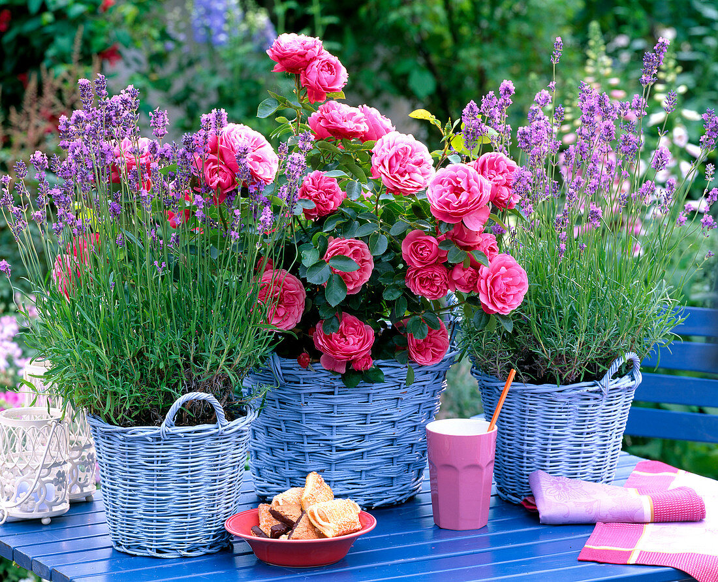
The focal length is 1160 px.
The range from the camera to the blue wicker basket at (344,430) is 131cm.
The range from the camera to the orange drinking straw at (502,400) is 130cm.
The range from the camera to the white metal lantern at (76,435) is 133cm.
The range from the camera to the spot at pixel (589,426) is 135cm.
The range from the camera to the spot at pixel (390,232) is 126cm.
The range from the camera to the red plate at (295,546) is 118cm.
